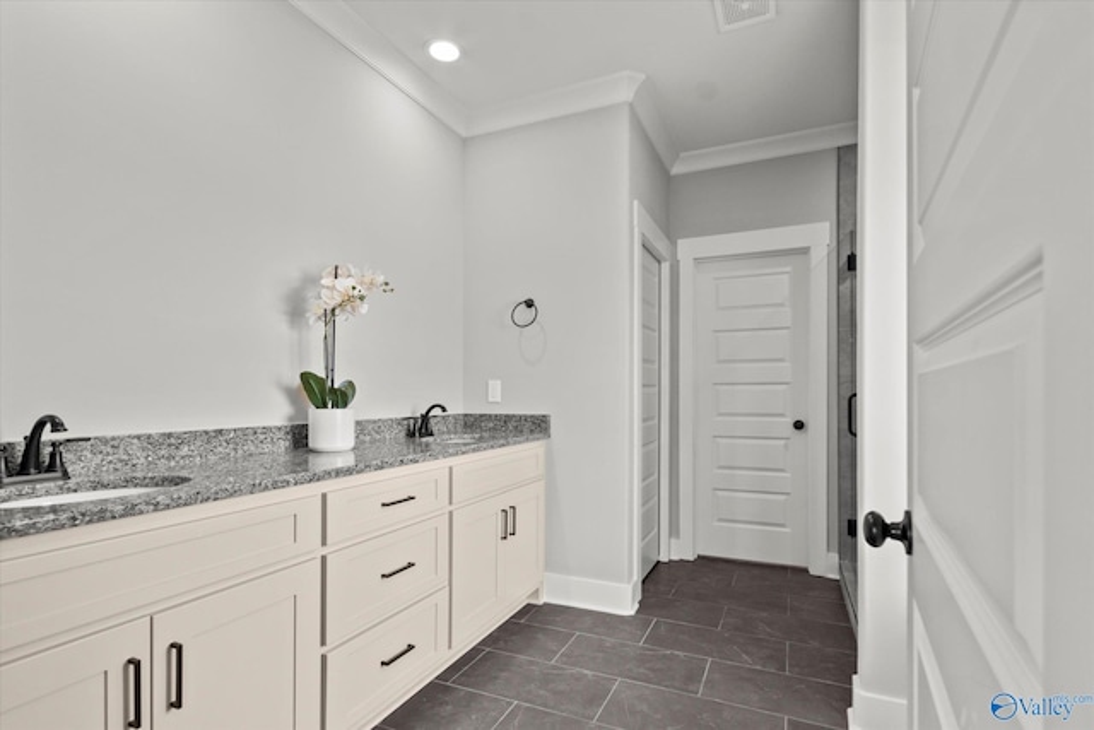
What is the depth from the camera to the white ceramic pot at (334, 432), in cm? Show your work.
Edges: (307, 430), (355, 430)
Actual size across the view ≈ 17.6 cm
Apparent size = 355 - 307 = 48 px
Focal length ≈ 580 px
Distance from the camera = focal length * actual size / apparent size = 580 * 17.6 / 48 = 212.7 cm
